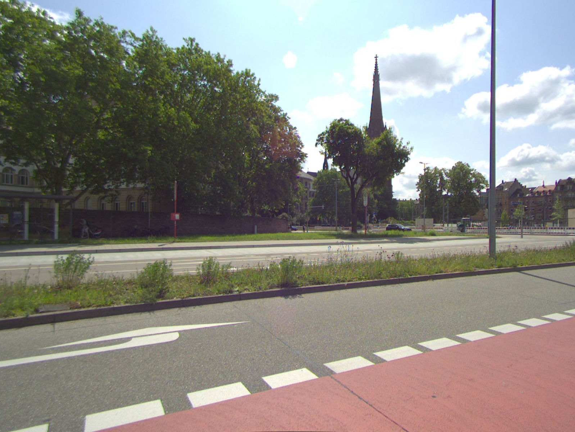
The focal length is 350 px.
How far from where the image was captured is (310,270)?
7964 millimetres

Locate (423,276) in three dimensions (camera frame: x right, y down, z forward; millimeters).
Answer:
(3382, 1435, 8691)

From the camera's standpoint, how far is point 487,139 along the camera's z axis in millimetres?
12029

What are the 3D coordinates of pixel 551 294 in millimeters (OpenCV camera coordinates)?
(5293, 1510, 6951)

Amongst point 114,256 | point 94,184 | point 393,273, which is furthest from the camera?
point 94,184

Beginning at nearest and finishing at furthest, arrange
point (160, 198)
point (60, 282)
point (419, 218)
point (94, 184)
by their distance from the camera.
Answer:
point (60, 282)
point (94, 184)
point (160, 198)
point (419, 218)

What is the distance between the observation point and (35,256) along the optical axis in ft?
48.0

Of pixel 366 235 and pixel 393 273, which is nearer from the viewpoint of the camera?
pixel 393 273

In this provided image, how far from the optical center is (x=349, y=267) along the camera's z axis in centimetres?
814

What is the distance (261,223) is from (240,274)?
43879mm

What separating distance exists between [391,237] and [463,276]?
17.8 m

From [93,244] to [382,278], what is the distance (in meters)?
15.7

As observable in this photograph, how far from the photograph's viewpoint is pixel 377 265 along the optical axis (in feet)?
28.4

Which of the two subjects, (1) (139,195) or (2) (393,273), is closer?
(2) (393,273)

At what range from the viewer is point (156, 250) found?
17654 mm

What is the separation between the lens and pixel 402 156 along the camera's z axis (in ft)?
107

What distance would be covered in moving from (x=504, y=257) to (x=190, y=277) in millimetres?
9755

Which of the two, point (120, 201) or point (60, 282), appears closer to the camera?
point (60, 282)

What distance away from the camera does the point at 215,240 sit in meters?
21.4

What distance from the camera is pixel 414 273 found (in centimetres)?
862

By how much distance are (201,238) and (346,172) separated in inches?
709

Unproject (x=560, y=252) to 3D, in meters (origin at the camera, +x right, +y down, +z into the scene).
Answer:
(10.41, 1.32, 13.25)

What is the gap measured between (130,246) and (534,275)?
1677cm
